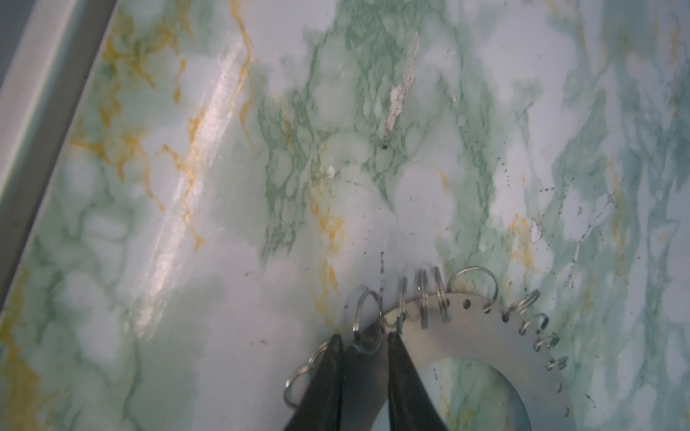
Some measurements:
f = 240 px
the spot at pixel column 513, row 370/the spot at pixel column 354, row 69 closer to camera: the spot at pixel column 354, row 69
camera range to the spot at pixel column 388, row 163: 10.6 centimetres
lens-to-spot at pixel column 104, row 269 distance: 7.8 centimetres
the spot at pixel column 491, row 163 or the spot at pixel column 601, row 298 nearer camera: the spot at pixel column 491, row 163
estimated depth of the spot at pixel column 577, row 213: 14.2 centimetres
